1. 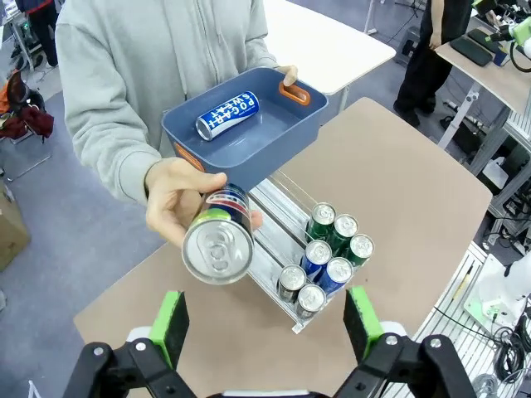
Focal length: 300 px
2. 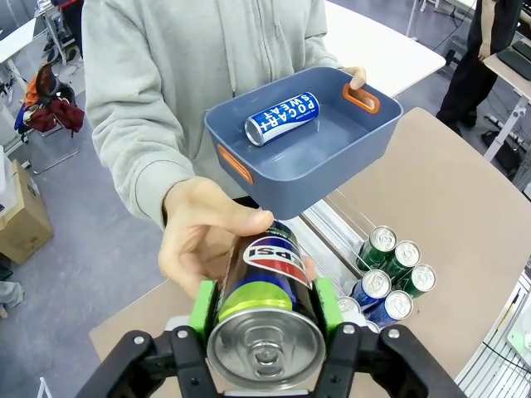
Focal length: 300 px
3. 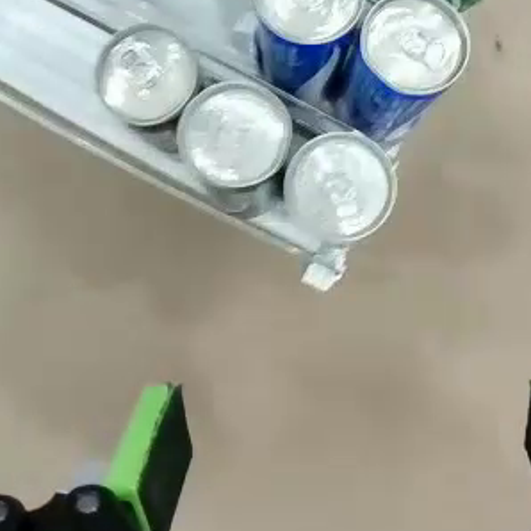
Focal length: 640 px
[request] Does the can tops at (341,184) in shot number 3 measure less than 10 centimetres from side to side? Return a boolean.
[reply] True
